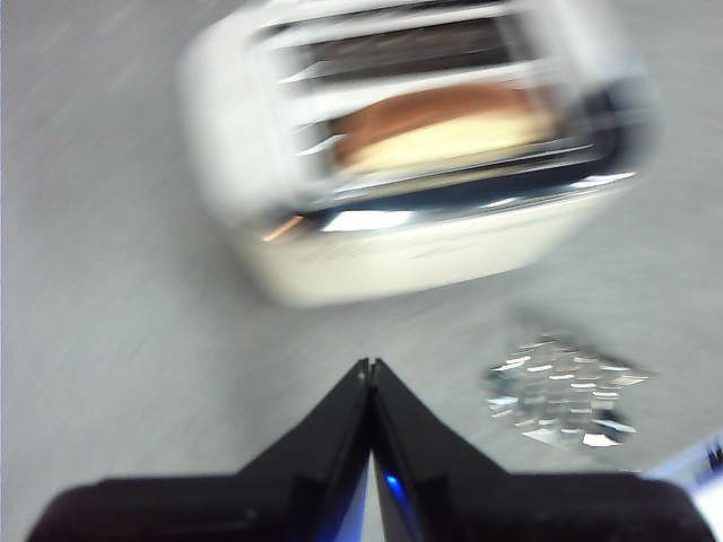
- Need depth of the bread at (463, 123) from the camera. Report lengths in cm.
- About 26.9 centimeters.
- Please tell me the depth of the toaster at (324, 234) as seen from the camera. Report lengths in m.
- About 0.262 meters.
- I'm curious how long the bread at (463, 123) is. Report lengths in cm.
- About 11.6 centimeters.
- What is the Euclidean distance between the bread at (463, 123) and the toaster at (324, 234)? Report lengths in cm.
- About 9.3 centimeters.
